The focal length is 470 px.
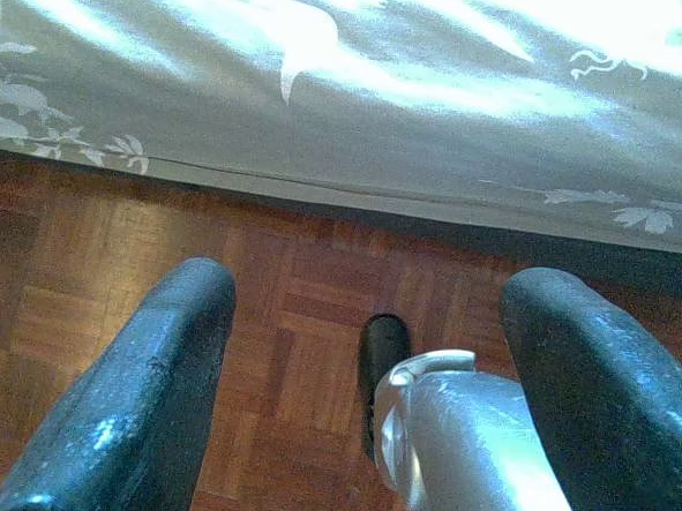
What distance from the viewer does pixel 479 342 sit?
0.657 metres

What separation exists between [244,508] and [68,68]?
0.606m

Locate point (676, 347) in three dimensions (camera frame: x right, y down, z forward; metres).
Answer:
(0.475, 0.131, 0.652)

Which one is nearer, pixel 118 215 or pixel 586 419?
pixel 586 419

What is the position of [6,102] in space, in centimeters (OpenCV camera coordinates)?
(-28.6, -13.1, 39.0)

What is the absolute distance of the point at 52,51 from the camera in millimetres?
291

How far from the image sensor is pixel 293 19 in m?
0.255

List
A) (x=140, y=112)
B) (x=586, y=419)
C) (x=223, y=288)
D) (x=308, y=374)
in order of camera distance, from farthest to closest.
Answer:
(x=308, y=374) → (x=140, y=112) → (x=223, y=288) → (x=586, y=419)

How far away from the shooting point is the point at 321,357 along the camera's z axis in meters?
0.663

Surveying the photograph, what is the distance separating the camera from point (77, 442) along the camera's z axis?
5.3cm

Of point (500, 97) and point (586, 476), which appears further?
point (500, 97)

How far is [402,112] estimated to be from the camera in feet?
0.887

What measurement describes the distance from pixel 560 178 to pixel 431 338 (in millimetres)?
405

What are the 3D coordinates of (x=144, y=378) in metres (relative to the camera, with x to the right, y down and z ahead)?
(-0.026, 0.016, 0.060)

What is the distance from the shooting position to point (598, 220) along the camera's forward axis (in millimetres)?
362

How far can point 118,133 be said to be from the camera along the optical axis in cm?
40.2

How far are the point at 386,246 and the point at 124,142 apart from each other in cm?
37.0

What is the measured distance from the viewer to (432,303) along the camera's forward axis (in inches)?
25.98

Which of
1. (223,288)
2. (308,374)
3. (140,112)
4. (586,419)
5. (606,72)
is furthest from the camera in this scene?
(308,374)

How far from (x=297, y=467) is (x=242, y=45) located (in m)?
0.579

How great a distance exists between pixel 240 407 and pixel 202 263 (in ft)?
2.042

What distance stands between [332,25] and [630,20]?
151mm
